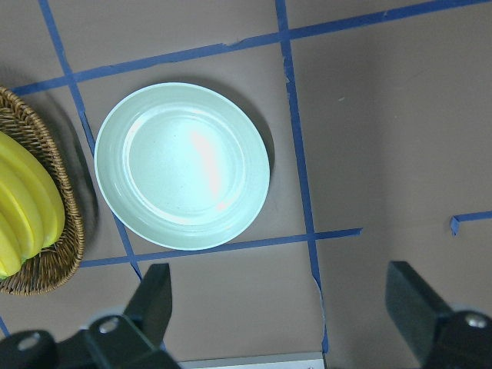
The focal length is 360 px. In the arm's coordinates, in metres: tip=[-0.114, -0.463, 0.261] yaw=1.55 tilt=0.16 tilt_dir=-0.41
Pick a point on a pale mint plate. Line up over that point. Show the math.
Pale mint plate: at (181, 159)
Going straight down, the gripper lands at: (280, 137)
Gap right in the picture ≈ -0.114 m
Gap up in the picture ≈ -0.024 m
Picture right, in the arm's axes = (cos(yaw), sin(yaw)) = (cos(1.55), sin(1.55)) = (0.021, 1.000)
Picture up, in the arm's axes = (-sin(yaw), cos(yaw)) = (-1.000, 0.021)
Move = gap right × picture right + gap up × picture up = -0.114 × (0.021, 1.000) + (-0.024) × (-1.000, 0.021) = (0.022, -0.115) m
New position = tip + move = (-0.114, -0.463) + (0.022, -0.115) = (-0.092, -0.578) m
Length of the move = √(0.022² + (-0.115)²) = 0.117 m
Lined up before the move (within 0.02 m)? 0.117 ≥ 0.02, so no
